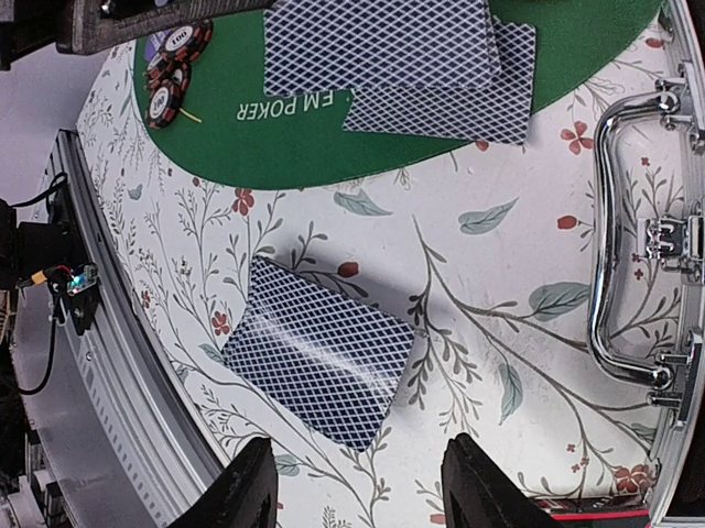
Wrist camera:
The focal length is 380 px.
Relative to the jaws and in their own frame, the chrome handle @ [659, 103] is 105 mm right, 97 mm up and 44 mm forward.
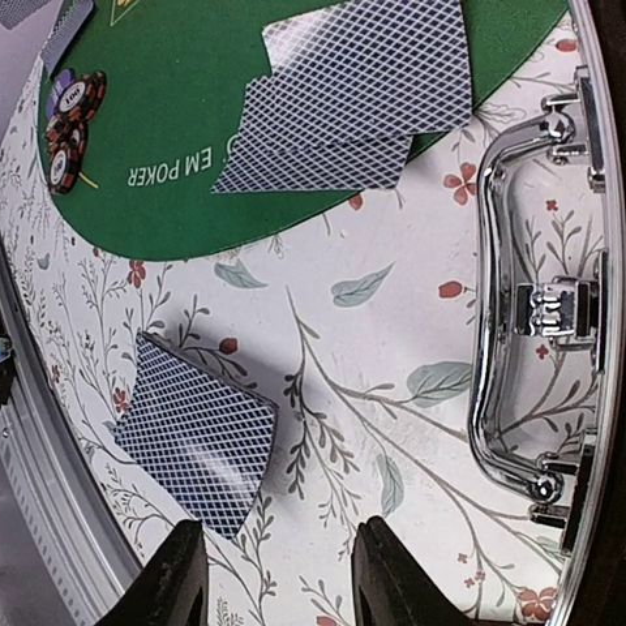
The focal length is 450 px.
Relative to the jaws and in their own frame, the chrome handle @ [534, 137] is 70 mm right, 87 mm up and 49 mm forward.
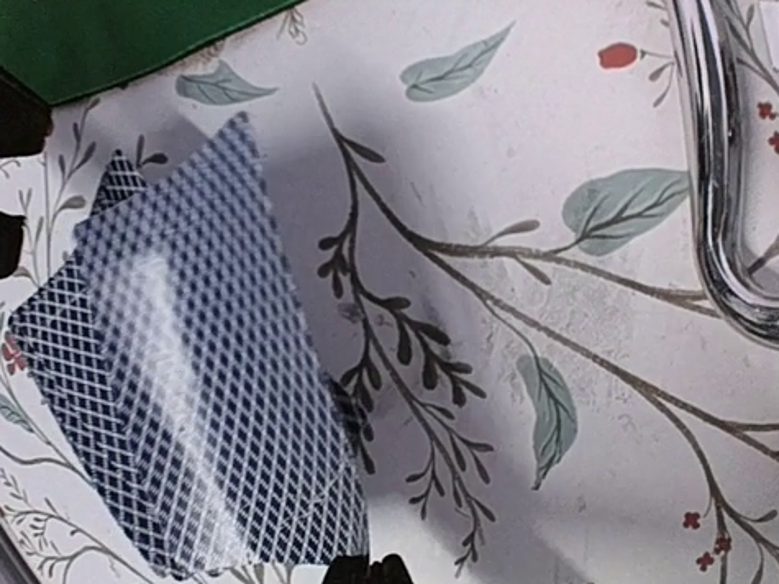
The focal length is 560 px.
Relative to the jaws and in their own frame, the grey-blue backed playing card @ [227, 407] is 27 mm left, 22 mm up and 23 mm forward.
